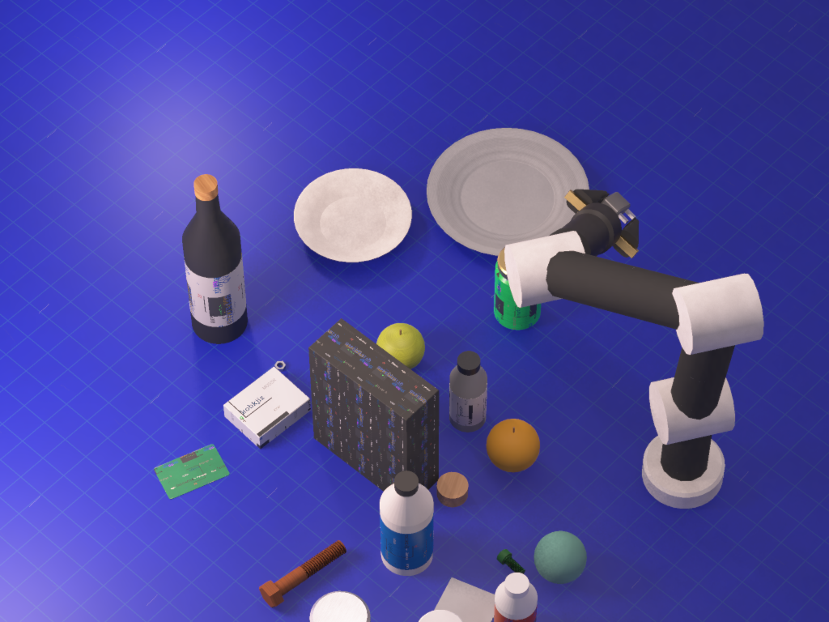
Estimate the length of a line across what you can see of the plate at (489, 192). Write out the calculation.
Real size ≈ 22.3 cm
Endpoints: (433, 215), (576, 158)
Size in pixels = √((576 - 433)² + (215 - 158)²) = 154 px
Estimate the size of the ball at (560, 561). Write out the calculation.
Real size ≈ 6.5 cm
Endpoints: (560, 531), (560, 583)
Size in pixels = 583 - 531 = 52 px
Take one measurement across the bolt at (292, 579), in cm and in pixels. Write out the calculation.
Real size ≈ 12.6 cm
Endpoints: (263, 599), (343, 545)
Size in pixels = √((343 - 263)² + (599 - 545)²) = 97 px
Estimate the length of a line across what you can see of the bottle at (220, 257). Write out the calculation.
Real size ≈ 7.4 cm
Endpoints: (185, 261), (241, 256)
Size in pixels = √((241 - 185)² + (261 - 256)²) = 56 px
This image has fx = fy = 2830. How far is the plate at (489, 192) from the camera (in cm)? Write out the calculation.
Distance = focal length × real size / size in pixels = 2830 × 22.3 / 154 = 409.8 cm
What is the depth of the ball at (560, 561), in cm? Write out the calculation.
Distance = focal length × real size / size in pixels = 2830 × 6.5 / 52 = 353.8 cm
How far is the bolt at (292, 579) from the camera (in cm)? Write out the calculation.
Distance = focal length × real size / size in pixels = 2830 × 12.6 / 97 = 367.6 cm
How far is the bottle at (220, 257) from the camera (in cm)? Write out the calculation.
Distance = focal length × real size / size in pixels = 2830 × 7.4 / 56 = 374.0 cm
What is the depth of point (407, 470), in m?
3.578
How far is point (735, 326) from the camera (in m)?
3.295
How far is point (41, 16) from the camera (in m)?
4.151
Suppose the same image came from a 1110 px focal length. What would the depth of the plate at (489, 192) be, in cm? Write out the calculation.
Distance = focal length × real size / size in pixels = 1110 × 22.3 / 154 = 160.7 cm
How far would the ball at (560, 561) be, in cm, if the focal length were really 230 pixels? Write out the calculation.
Distance = focal length × real size / size in pixels = 230 × 6.5 / 52 = 28.8 cm
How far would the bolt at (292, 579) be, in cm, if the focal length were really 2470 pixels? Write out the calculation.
Distance = focal length × real size / size in pixels = 2470 × 12.6 / 97 = 320.8 cm
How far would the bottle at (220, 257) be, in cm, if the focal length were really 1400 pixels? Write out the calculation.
Distance = focal length × real size / size in pixels = 1400 × 7.4 / 56 = 185.0 cm
